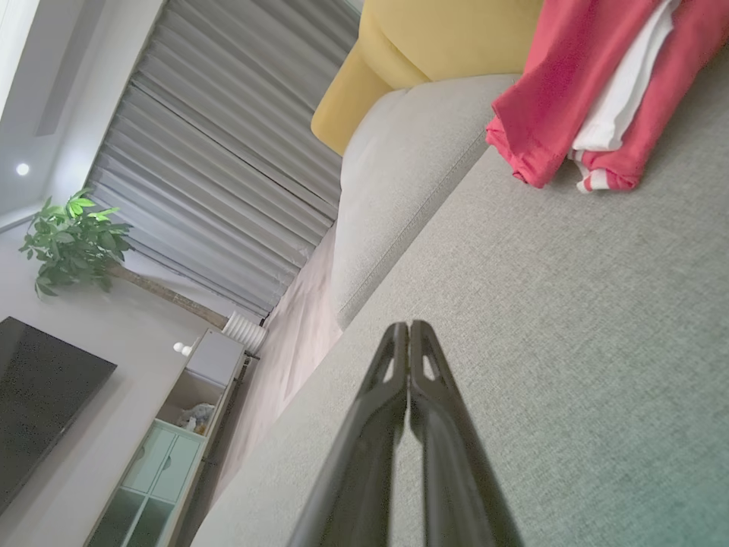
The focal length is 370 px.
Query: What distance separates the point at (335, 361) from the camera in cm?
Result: 41
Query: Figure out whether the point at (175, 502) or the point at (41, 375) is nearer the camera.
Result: point at (175, 502)
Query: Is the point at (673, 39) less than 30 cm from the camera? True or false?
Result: True.
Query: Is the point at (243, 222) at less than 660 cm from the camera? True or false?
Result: True.
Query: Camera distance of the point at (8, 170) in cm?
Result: 306
